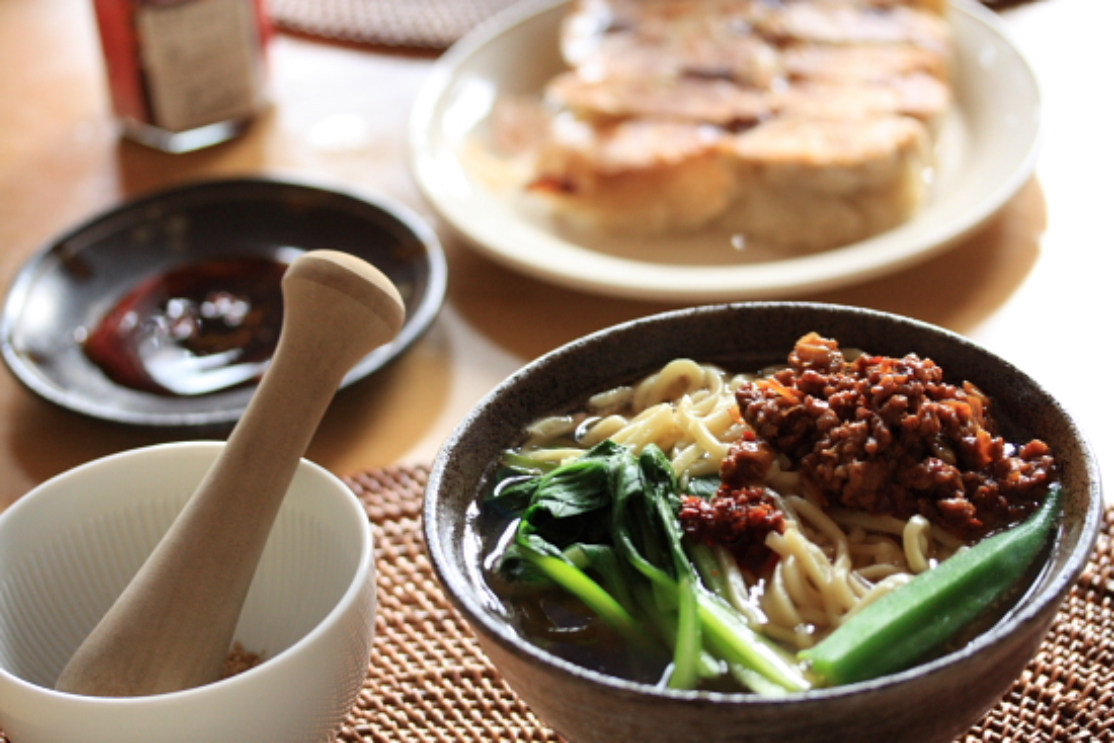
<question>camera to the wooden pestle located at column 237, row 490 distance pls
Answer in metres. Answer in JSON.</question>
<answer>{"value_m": 0.469}</answer>
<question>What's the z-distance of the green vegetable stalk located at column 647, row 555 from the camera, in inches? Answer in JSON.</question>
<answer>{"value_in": 16.9}</answer>
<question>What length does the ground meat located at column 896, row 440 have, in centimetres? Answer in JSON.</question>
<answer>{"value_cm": 7.4}</answer>
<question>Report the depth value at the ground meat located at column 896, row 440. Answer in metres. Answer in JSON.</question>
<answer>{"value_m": 0.436}</answer>
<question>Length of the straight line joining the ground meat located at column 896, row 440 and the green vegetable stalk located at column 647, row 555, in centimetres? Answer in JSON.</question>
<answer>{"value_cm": 6.4}</answer>
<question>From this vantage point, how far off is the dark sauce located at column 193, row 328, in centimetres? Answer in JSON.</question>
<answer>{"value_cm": 67.6}</answer>
